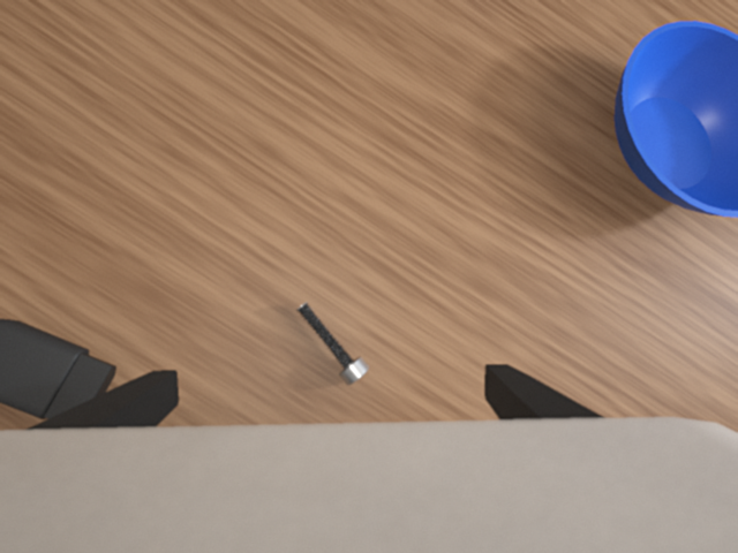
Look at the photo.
The distance from the camera to pixel <427, 383> is 0.19 m.
The estimated depth of pixel <413, 61> from the camera is 0.21 m.
The depth at the plug at <47, 371> is 0.15 m.
From the camera's viewpoint, the farther of the bowl at <683, 115> and the bolt at <337, 349> is the bowl.
From where the picture was taken, pixel <486, 167> is about 0.21 m away.
Taking depth into account, the bowl at <683, 115> and the bolt at <337, 349> are 0.22 m apart.
As far as I can tell, pixel <262, 7> is 0.20 m from the camera.
